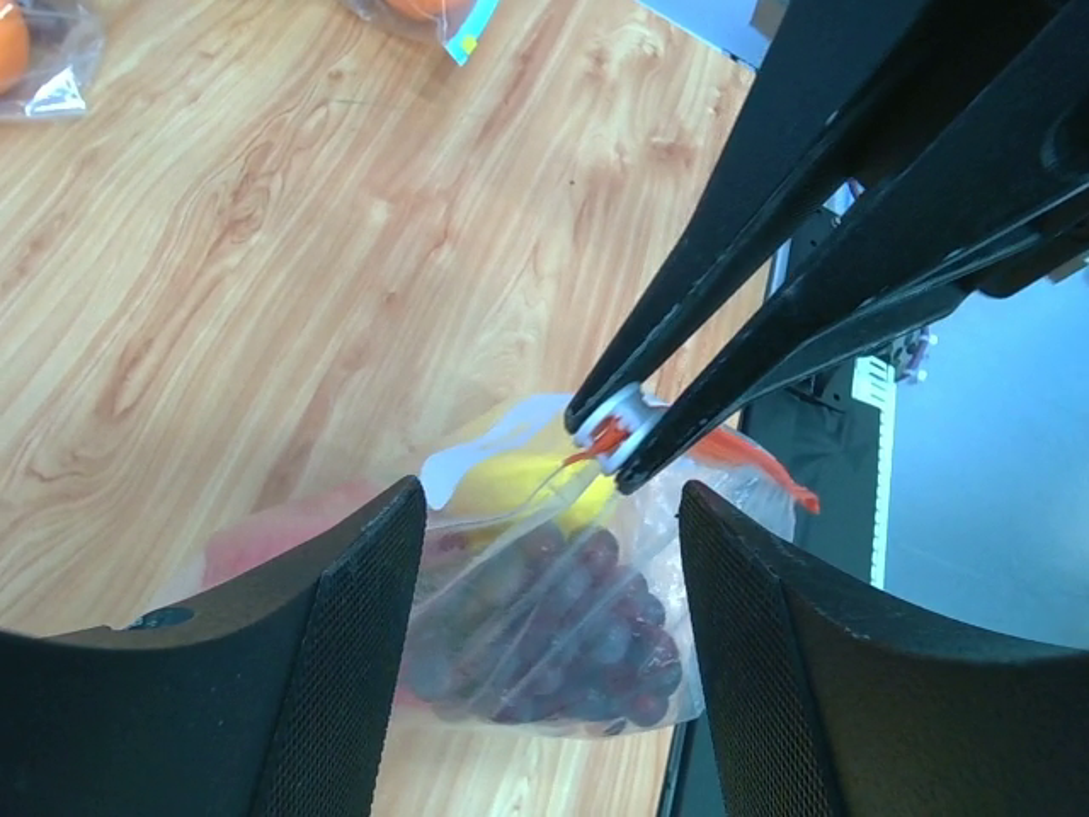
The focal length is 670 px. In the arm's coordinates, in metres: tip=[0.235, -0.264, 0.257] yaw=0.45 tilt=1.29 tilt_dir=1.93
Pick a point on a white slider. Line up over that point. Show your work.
White slider: pixel (633, 407)
Spot straight below the gripper: (550, 504)
Gap right in the image ~ 0.000 m
Gap up in the image ~ 0.004 m
Image right, in the arm's axes = (cos(yaw), sin(yaw)) = (cos(0.45), sin(0.45)) = (0.900, 0.435)
Image up, in the arm's axes = (-sin(yaw), cos(yaw)) = (-0.435, 0.900)
Move = gap right * image right + gap up * image up = 0.000 * (0.900, 0.435) + 0.004 * (-0.435, 0.900) = (-0.002, 0.004) m
New position = tip + move = (0.235, -0.264) + (-0.002, 0.004) = (0.233, -0.260) m
Length of the move = sqrt((-0.002)**2 + 0.004**2) = 0.004 m
Lined up already (within 0.02 m)? 0.004 < 0.02, so yes
